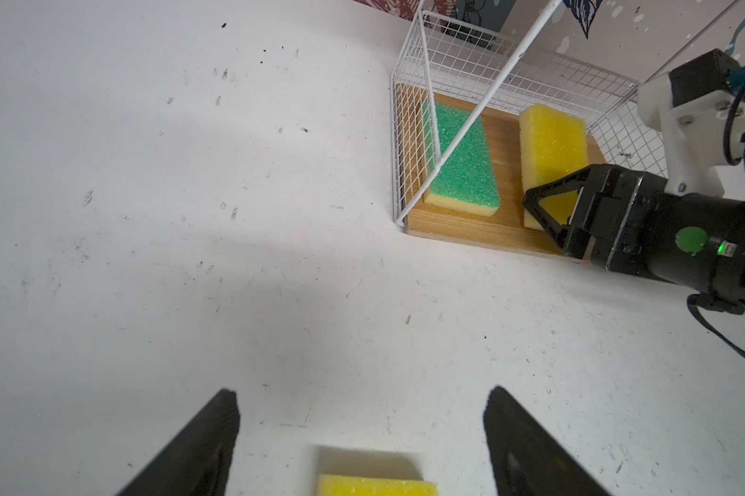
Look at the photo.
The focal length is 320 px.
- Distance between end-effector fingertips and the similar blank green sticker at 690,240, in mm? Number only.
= 228
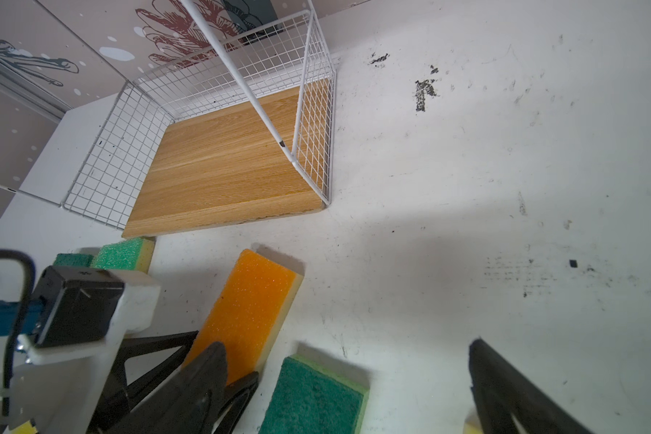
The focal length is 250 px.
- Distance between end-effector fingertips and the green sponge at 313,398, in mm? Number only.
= 123
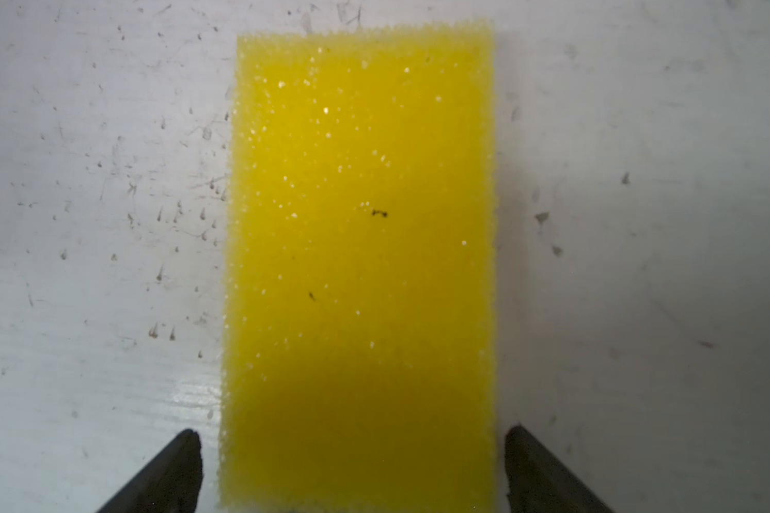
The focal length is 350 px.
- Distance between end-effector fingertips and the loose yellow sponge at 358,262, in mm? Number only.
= 47
